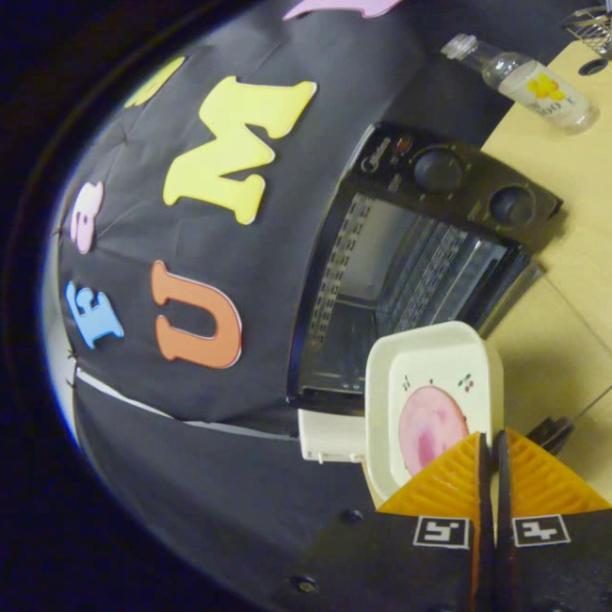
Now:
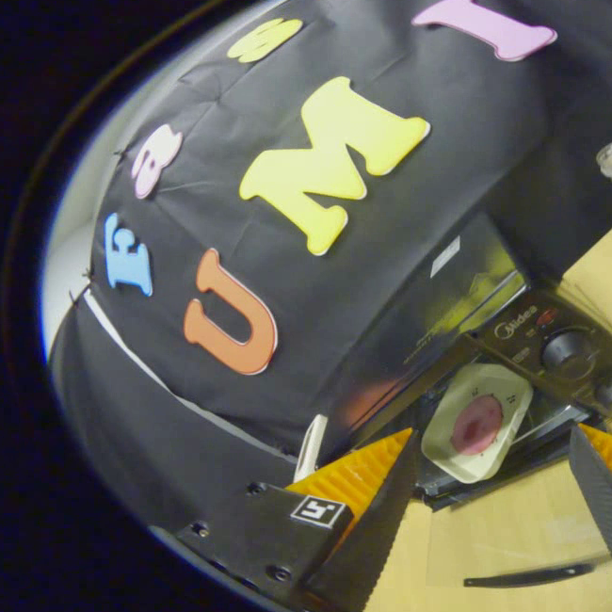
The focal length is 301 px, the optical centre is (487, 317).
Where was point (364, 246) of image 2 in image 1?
[286, 200]
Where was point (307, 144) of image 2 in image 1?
[211, 137]
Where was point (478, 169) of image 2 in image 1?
[366, 103]
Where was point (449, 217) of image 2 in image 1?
[354, 150]
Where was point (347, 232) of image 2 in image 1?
[268, 193]
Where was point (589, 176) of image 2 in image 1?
[472, 81]
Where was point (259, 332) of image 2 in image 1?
[222, 318]
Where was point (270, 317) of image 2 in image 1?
[226, 299]
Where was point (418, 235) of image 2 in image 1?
[330, 173]
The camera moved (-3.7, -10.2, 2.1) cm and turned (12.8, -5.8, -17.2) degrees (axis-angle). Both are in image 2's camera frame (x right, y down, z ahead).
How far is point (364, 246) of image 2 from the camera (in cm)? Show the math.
Same point in image 1: (286, 200)
Lens distortion: too large to triangulate
Depth ≈ 52.7 cm
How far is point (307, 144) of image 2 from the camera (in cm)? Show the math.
Same point in image 1: (211, 137)
Lens distortion: too large to triangulate
Depth ≈ 41.0 cm
